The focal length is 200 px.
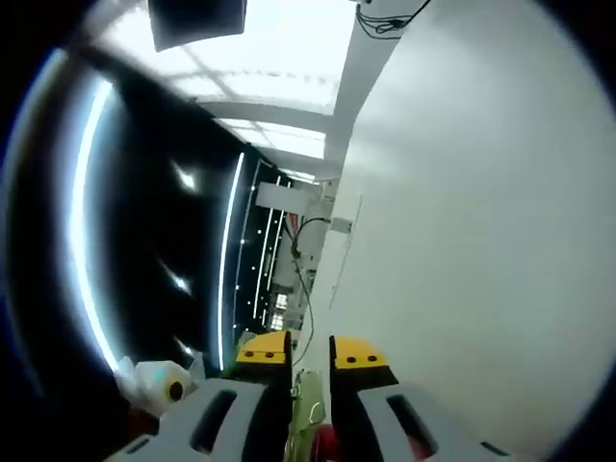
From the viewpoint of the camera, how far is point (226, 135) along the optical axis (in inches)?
125.53

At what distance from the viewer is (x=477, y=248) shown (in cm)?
9.4

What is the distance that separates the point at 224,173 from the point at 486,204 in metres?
4.158

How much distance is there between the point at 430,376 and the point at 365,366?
0.070m

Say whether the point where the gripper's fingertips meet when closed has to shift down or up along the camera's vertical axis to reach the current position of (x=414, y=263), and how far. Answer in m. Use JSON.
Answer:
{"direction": "up", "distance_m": 0.032}

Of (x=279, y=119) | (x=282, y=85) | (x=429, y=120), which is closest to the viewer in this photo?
(x=429, y=120)

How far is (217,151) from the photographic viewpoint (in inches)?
121.30

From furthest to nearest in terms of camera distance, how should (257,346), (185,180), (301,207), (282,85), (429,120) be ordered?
1. (301,207)
2. (185,180)
3. (282,85)
4. (429,120)
5. (257,346)

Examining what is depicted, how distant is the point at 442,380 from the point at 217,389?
122 mm

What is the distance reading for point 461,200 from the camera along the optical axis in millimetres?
116

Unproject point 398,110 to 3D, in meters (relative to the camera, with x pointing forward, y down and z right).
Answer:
(0.277, -0.217, 0.134)

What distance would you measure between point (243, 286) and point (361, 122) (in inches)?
215.69

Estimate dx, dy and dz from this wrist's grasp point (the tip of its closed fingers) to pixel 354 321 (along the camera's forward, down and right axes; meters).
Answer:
(0.161, 0.073, 0.042)

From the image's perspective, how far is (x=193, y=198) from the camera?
2.861m

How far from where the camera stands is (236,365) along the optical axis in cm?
6.8

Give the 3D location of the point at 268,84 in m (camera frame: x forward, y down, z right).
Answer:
(1.391, -1.368, -0.460)

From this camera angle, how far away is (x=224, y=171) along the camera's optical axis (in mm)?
3535

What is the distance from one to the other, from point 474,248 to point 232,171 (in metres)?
4.405

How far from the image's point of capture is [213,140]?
2855mm

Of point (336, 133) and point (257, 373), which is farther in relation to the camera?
point (336, 133)

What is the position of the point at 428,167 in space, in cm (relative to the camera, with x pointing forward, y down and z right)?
(17.0, -6.8, 10.6)

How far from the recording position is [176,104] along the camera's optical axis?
5.604 feet

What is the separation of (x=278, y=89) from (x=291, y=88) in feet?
0.478

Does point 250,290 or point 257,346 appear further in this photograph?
point 250,290

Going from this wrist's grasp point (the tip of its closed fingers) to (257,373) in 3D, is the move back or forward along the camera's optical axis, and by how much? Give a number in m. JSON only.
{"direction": "back", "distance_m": 0.064}

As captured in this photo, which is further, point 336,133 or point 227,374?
point 336,133

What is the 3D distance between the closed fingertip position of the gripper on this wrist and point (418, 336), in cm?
6.7
